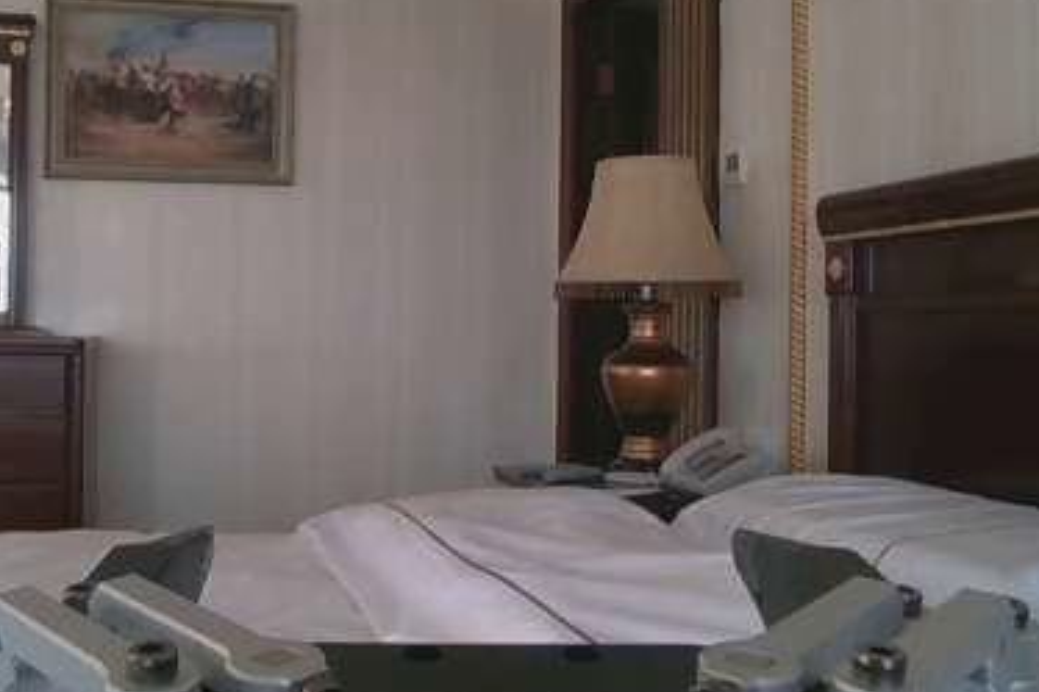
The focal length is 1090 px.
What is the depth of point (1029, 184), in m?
1.61
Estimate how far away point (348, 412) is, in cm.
372.0
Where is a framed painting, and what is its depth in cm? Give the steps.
Location: (168, 90)
Edges: (50, 84), (292, 94)
Apparent size = √((292 - 50)² + (94 - 84)²) = 242 px
Actual size ≈ 78.4 cm
Distance from the camera = focal length · actual size / apparent size = 1090 · 78.4 / 242 = 353.1 cm
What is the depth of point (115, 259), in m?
3.57
